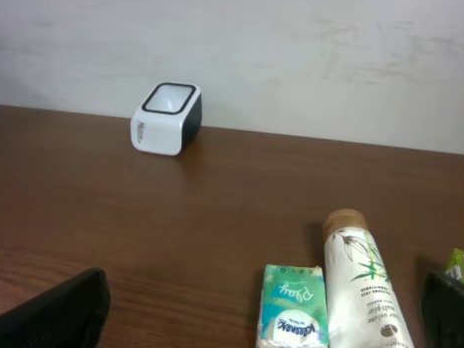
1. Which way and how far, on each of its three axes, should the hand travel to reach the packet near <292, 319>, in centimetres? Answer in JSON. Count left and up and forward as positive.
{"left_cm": -2.0, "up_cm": -13.1, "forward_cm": 9.9}
